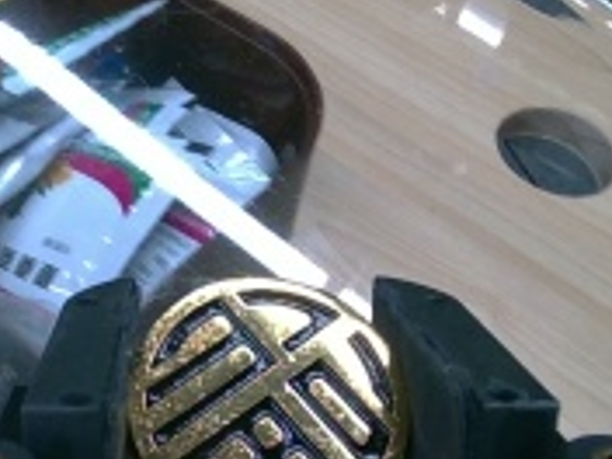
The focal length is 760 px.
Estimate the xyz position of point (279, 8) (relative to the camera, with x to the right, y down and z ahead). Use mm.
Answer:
(-14, -103, 364)

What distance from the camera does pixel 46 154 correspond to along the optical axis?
0.225 m

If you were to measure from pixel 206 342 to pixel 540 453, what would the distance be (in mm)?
39

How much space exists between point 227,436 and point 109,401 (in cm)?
2.0

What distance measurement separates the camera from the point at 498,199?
0.311 metres

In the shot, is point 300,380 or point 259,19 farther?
point 259,19

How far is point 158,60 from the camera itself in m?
0.273

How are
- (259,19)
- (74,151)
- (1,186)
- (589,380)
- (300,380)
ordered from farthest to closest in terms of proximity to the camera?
(259,19) > (589,380) > (74,151) > (1,186) > (300,380)

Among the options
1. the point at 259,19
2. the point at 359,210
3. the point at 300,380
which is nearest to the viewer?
the point at 300,380

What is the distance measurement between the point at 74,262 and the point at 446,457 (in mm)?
150

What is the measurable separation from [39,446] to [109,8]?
0.787ft

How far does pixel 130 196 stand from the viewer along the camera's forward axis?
0.216 meters

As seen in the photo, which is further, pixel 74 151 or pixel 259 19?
pixel 259 19

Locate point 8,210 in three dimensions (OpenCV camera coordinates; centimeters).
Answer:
(-9.2, -0.6, 22.4)

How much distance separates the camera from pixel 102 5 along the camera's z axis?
281 millimetres

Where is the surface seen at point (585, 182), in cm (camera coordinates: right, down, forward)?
(11.2, -1.8, 32.9)

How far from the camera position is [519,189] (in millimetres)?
316

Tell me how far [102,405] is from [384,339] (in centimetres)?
3.9

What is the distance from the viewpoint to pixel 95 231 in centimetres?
21.1

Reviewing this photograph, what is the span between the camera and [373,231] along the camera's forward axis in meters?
0.291

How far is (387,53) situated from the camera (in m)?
0.356

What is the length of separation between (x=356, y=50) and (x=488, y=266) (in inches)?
4.80

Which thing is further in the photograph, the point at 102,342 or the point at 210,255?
the point at 210,255
